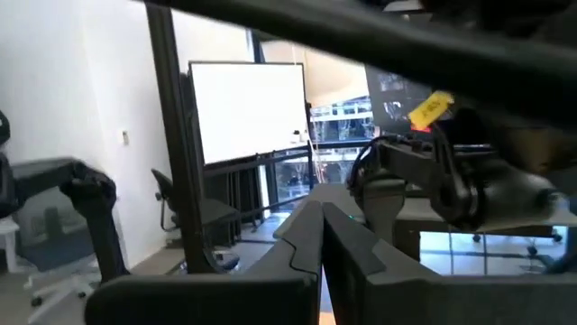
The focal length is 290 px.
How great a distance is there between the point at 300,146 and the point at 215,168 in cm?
95.5

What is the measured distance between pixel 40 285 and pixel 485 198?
2954 mm

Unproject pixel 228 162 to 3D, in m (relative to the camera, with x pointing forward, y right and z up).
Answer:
(2.706, -0.608, 0.011)

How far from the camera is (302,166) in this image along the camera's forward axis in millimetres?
3304

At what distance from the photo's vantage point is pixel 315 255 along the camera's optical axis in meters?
0.07

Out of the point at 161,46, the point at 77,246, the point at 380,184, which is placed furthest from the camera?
the point at 77,246

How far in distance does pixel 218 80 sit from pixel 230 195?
1.07 metres

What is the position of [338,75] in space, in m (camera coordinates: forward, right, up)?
(3.075, 0.470, 0.927)

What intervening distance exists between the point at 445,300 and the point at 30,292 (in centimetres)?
326.6

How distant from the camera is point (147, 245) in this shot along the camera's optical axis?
2785 mm

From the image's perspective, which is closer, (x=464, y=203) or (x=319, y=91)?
(x=464, y=203)

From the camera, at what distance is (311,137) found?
3164mm

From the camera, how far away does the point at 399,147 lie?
0.35 metres

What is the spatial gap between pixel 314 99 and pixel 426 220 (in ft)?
8.35

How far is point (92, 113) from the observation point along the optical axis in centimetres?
232.9

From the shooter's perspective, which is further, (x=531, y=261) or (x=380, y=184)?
(x=531, y=261)

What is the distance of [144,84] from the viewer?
2.71 metres

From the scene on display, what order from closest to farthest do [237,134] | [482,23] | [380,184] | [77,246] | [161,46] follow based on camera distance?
[482,23]
[380,184]
[161,46]
[77,246]
[237,134]

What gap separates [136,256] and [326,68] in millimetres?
2629

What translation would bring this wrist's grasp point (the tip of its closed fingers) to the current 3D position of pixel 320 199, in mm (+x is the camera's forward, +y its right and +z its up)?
(1084, 98, -132)

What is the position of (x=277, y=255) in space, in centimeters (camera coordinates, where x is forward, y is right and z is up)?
(6.6, -0.4, -2.1)

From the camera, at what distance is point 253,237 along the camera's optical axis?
2.99m

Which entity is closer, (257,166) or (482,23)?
(482,23)

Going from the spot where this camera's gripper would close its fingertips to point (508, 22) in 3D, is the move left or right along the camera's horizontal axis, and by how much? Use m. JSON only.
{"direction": "right", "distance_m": 0.081}

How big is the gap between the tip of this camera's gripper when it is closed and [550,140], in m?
0.15

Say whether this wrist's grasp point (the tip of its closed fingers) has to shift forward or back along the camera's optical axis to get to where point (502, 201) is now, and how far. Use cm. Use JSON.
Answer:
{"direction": "forward", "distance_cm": 9.4}

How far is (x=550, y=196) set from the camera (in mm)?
203
